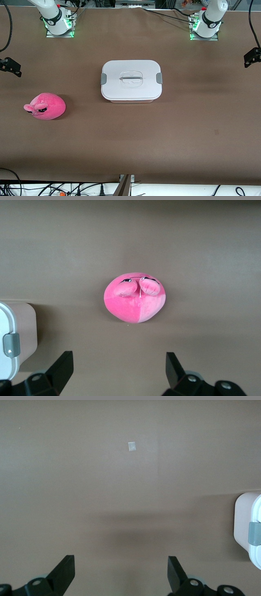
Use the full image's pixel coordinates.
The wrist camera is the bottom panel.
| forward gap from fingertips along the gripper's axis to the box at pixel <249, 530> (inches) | 11 |
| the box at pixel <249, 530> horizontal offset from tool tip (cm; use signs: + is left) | -34 |
